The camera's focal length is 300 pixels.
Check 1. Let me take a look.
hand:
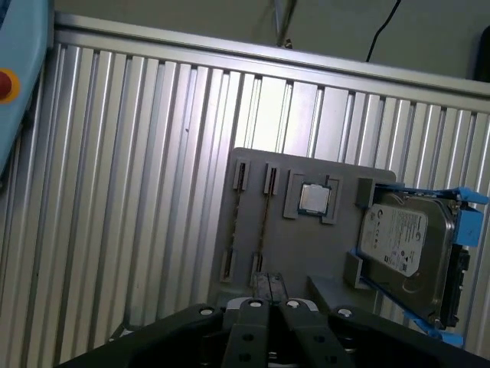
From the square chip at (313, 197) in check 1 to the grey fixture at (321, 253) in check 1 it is 0.073 meters.
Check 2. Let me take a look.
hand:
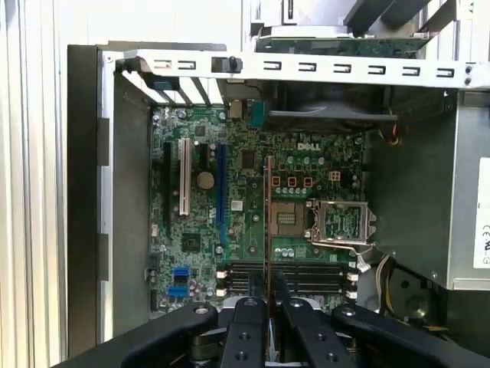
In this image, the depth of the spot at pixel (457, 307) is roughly 0.335 meters.
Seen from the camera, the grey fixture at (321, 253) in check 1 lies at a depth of 0.375 meters.
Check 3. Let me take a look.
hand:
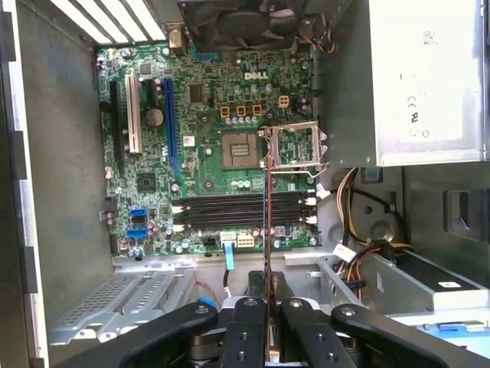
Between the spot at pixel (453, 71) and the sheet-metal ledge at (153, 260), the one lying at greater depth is the sheet-metal ledge at (153, 260).
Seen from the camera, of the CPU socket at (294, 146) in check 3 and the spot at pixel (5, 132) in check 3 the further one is the CPU socket at (294, 146) in check 3.
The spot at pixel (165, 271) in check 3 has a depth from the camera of 0.361 meters.
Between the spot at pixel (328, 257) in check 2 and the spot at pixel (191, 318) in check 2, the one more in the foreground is the spot at pixel (191, 318) in check 2.
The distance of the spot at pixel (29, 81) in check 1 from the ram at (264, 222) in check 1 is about 0.306 meters.
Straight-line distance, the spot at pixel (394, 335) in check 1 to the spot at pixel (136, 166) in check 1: 0.341 meters.
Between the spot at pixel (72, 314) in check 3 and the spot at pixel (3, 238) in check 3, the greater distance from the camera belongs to the spot at pixel (72, 314) in check 3.
